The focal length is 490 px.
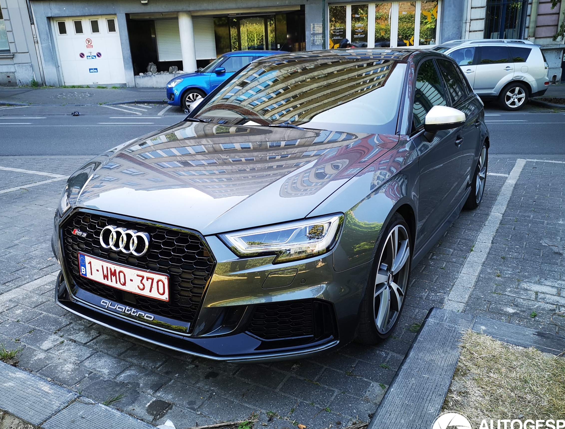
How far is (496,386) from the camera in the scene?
2341 mm

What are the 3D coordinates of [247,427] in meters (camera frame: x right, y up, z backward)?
(-0.16, -0.96, -2.21)

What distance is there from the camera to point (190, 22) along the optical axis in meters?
20.4

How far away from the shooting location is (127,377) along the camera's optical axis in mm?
2557

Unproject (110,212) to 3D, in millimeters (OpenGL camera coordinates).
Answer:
(-830, 11, -2352)

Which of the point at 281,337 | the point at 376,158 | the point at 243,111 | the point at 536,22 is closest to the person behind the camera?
the point at 281,337

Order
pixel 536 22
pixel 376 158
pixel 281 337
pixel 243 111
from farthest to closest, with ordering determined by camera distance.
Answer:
pixel 536 22 → pixel 243 111 → pixel 376 158 → pixel 281 337

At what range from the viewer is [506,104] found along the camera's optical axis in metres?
13.6

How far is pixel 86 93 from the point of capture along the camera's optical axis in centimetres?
1858

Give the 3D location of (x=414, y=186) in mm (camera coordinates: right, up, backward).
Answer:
(799, 171, -2989)

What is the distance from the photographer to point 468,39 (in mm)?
18042

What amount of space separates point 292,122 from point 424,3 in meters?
18.7

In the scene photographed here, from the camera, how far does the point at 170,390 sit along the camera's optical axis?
246cm

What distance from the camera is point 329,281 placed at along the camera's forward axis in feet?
7.32

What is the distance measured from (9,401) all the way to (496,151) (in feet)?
26.5

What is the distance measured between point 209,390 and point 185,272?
2.21 feet

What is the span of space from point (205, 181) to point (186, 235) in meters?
0.39

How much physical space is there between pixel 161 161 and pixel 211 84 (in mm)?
11442

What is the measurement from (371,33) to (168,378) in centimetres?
1945

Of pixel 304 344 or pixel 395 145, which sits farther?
pixel 395 145

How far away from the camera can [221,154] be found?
9.30ft

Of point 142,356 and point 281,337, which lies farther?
point 142,356

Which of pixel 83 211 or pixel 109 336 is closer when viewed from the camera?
pixel 83 211
